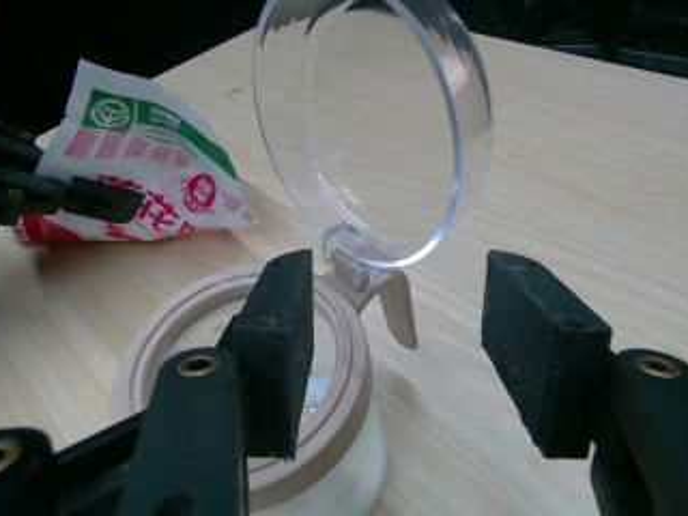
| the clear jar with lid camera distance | 14 cm |
